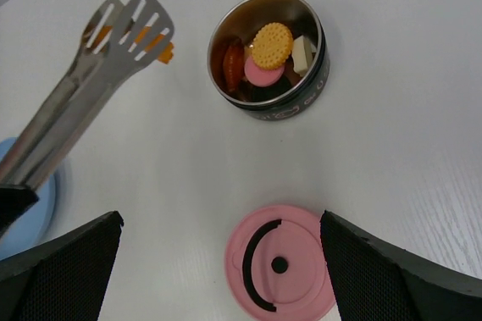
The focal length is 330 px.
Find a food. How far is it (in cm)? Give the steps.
Location: (272, 44)
Edges: (261, 68), (282, 25)
Apparent size = √((282 − 261)² + (68 − 25)²) = 48 px
True size ≈ 4.8 cm
Distance from the camera = focal length × true size / apparent size = 330 × 4.8 / 48 = 33.0 cm
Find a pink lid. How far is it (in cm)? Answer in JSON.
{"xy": [278, 277], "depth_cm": 33.2}
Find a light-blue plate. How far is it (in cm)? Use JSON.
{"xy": [29, 229], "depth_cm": 51.1}
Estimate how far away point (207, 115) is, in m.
0.41
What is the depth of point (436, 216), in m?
0.30
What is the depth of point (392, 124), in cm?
32.3
